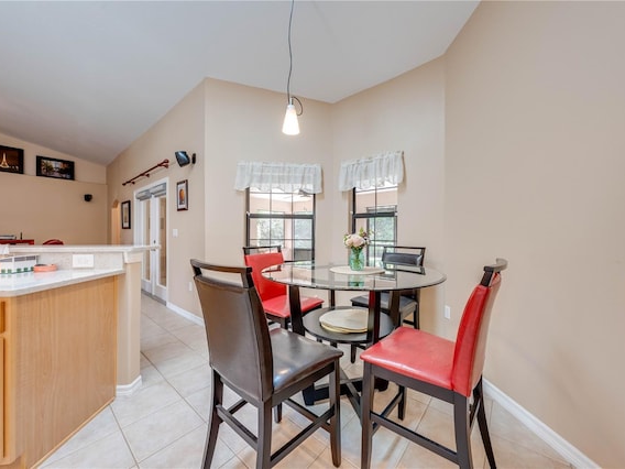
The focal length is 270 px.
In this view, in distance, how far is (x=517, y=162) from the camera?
1.64m

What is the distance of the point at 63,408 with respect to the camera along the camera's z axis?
5.04ft

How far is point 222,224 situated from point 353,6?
2.48m

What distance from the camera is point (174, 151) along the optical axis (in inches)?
154

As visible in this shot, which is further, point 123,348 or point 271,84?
point 271,84

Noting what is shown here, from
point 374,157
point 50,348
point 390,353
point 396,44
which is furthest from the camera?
point 374,157

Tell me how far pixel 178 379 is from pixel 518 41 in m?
3.32

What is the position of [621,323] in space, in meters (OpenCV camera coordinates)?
(1.33, 0.38, 1.10)

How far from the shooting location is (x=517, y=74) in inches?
64.7

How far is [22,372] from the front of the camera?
134cm

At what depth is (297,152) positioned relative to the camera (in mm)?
3530

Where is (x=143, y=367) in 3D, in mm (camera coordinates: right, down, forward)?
(-1397, 1103, 2328)

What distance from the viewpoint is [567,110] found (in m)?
1.34

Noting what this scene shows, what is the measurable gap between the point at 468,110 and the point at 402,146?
2.91 feet

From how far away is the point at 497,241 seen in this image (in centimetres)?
181

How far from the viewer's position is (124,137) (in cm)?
506

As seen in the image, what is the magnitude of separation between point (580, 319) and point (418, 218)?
5.59ft

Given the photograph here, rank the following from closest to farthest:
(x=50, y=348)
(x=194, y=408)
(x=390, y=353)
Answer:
1. (x=390, y=353)
2. (x=50, y=348)
3. (x=194, y=408)

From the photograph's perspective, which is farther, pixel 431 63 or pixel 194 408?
pixel 431 63

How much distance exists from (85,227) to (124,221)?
1.58 meters

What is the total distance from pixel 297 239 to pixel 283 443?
241 centimetres

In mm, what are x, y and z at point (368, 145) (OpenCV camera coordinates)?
(697, -1094, 3314)

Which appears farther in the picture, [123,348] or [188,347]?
[188,347]
